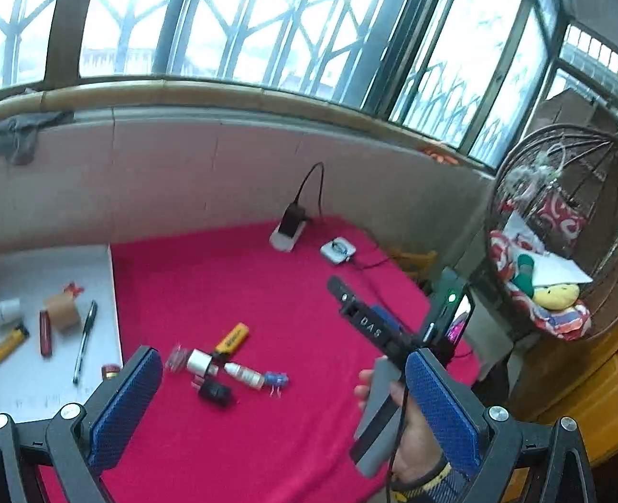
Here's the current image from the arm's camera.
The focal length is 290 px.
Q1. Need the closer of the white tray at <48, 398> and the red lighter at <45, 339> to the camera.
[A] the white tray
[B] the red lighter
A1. A

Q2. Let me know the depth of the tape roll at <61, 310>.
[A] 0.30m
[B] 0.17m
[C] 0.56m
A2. A

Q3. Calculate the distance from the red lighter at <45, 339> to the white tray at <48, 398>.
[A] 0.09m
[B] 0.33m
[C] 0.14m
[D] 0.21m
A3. A

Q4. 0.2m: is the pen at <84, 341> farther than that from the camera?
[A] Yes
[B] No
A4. A

